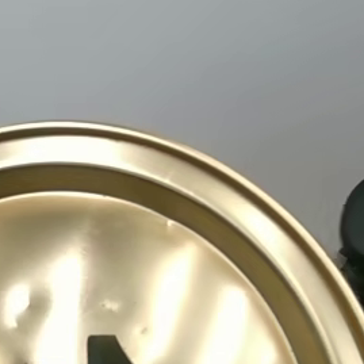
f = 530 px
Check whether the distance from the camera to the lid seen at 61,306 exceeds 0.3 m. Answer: nope
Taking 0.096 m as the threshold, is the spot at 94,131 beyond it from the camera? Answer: yep
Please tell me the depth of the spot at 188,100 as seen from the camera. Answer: approximately 0.543 m
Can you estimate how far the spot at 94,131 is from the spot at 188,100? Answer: approximately 0.395 m
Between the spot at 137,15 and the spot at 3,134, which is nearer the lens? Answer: the spot at 3,134
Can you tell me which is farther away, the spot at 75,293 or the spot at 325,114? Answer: the spot at 325,114
